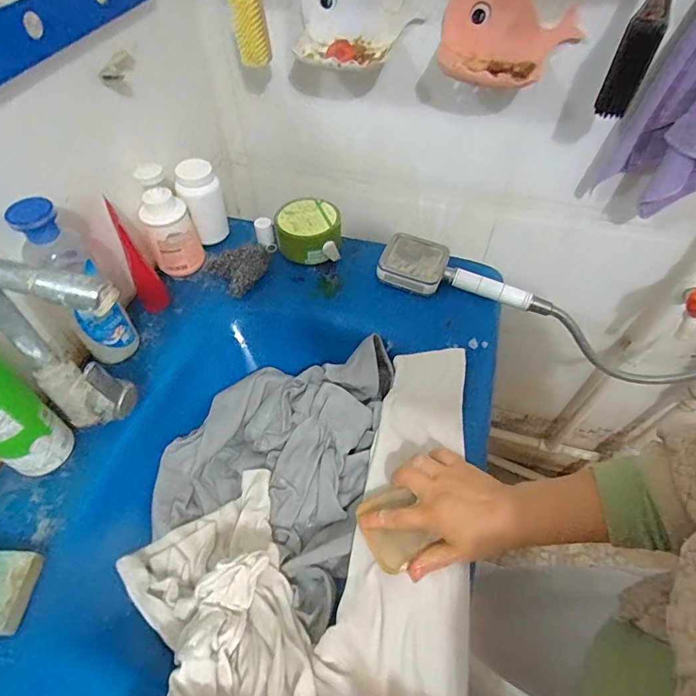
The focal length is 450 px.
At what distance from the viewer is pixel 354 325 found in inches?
26.18

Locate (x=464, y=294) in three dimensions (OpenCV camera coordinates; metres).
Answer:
(0.168, -0.078, 0.652)

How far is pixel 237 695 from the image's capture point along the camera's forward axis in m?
0.378

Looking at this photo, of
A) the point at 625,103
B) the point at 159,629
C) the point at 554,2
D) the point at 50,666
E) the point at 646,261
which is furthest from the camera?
the point at 646,261

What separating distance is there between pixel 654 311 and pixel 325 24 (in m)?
0.706

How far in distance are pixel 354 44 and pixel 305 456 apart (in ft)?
1.763

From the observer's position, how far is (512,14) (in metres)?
0.525

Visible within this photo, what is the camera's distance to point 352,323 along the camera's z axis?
2.186 feet

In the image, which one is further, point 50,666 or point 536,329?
point 536,329

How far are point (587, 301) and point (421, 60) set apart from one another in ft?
1.671

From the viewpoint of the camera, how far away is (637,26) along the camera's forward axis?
0.475 m

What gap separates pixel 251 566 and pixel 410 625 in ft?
0.524

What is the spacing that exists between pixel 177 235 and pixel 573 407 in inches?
36.81

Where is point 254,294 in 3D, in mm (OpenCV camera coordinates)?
(-137, -79, 658)

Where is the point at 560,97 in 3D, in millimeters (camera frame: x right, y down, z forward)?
(269, -318, 570)

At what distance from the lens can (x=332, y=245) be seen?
66.9cm

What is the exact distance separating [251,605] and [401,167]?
0.643 meters

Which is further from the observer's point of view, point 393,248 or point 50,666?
point 393,248

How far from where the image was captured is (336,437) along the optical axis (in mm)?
549

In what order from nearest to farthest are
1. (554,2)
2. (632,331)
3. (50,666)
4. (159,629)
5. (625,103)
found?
1. (50,666)
2. (159,629)
3. (554,2)
4. (625,103)
5. (632,331)

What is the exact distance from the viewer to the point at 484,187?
71.7 centimetres

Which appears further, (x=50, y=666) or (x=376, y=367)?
(x=376, y=367)

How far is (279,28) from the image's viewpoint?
1.991ft
